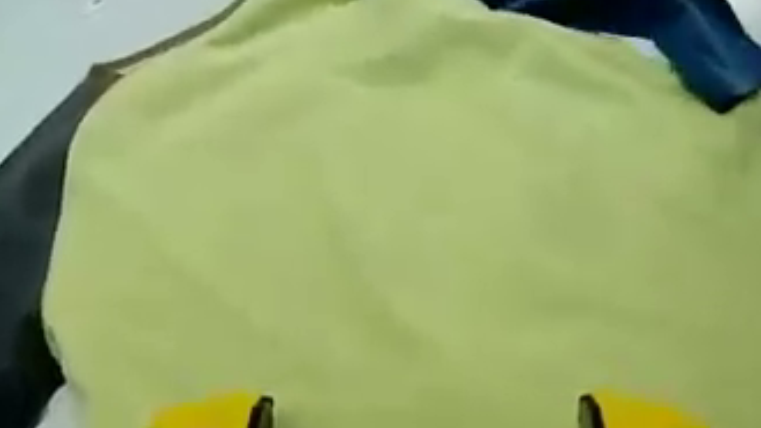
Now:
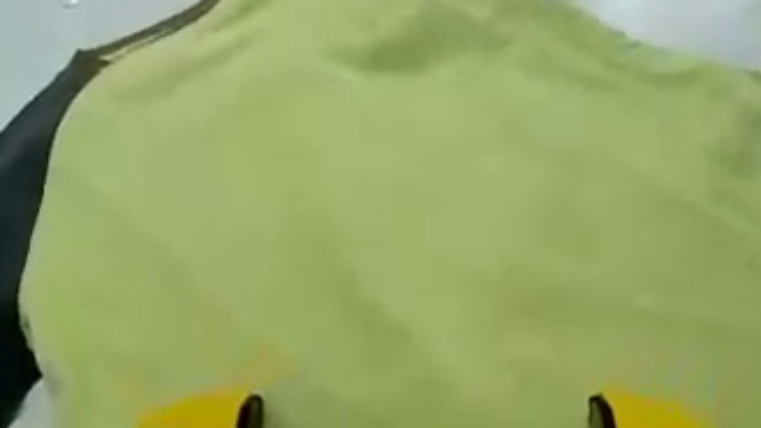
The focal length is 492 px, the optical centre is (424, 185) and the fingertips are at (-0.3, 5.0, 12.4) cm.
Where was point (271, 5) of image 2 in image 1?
[282, 21]
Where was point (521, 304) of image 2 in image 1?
[525, 306]
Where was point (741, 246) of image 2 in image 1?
[743, 247]
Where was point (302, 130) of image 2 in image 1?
[316, 143]
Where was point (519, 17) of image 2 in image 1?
[524, 27]
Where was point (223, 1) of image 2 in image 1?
[235, 15]
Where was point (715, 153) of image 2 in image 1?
[716, 155]
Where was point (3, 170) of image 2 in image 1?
[22, 182]
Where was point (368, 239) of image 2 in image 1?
[380, 246]
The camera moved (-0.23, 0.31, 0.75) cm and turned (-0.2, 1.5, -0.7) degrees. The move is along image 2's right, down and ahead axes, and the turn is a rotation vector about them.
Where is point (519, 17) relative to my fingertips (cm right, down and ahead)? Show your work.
In image 1: (524, 27)
Lens distortion: small
Corrected for the turn = (524, 27) rotated by (0.2, -1.5, 0.7) degrees = (513, 27)
Disparity in y = 27 - 17 = 10 px
Pixels from centre = 27 - 185 = -158 px
Depth = (focal length * move down - pixels from centre * move ahead) / disparity = (492 * 0.31 - (-158) * 0.75) / 10 = (152.52 - (-118.5)) / 10 = 271.02 / 10 = 27.1 cm
Right of the camera ~ 5.5 cm
Down from the camera ~ -9.8 cm
From the fingertips = (right, down, depth) - fingertips = (5.5, -9.8, 27.1) - (-0.3, 5.0, 12.4) = (5.8, -14.8, 14.7) cm
Would the fingertips close on that exact spot? no
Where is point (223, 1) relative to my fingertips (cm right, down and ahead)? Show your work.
In image 1: (235, 15)
Lens distortion: too large to triangulate
Depth ~ 26.9 cm
Right of the camera ~ -12.4 cm
Down from the camera ~ -11.3 cm
From the fingertips = (right, down, depth) - fingertips = (-12.4, -11.3, 26.9) - (-0.3, 5.0, 12.4) = (-12.1, -16.3, 14.5) cm
Would the fingertips close on that exact spot? no
